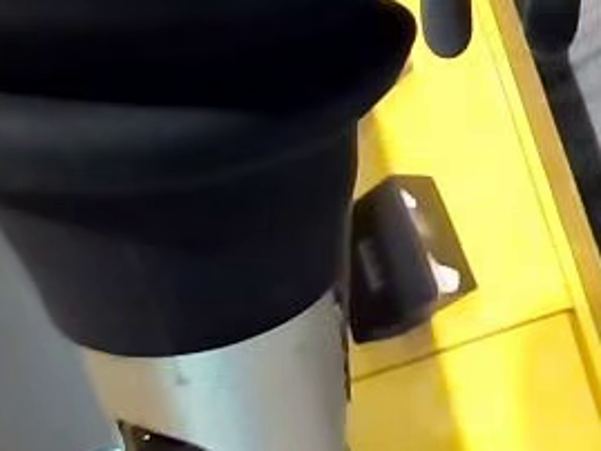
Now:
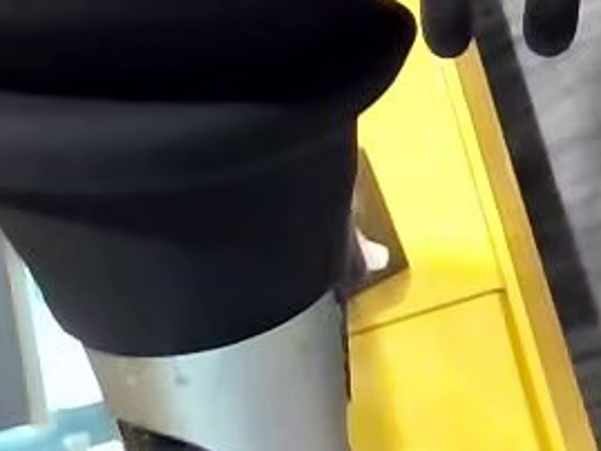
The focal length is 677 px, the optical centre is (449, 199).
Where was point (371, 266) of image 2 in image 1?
[443, 289]
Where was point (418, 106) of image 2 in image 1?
[483, 133]
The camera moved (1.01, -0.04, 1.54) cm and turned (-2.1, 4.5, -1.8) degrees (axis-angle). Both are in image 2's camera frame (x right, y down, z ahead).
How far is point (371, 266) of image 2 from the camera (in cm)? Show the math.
Match in image 1: (443, 289)
Lens distortion: small
With the camera's turn undone = (443, 289) rotated by (2.1, -4.5, 1.8) degrees = (387, 263)
Disparity in x = 387 - 371 = 16 px
Pixels from centre = 387 - 449 = -62 px
Depth = (focal length · move right - pixels from centre · move ahead) / disparity = (677 · 1.01 - (-62) · 1.54) / 16 = (683.77 - (-95.48)) / 16 = 779.25 / 16 = 48.7 cm
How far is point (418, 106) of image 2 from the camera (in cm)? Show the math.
Match in image 1: (483, 133)
Lens distortion: small
With the camera's turn undone = (483, 133) rotated by (2.1, -4.5, 1.8) degrees = (432, 108)
Disparity in x = 432 - 418 = 14 px
Pixels from centre = 432 - 449 = -17 px
Depth = (focal length · move right - pixels from centre · move ahead) / disparity = (677 · 1.01 - (-17) · 1.54) / 14 = (683.77 - (-26.18)) / 14 = 709.95 / 14 = 50.7 cm
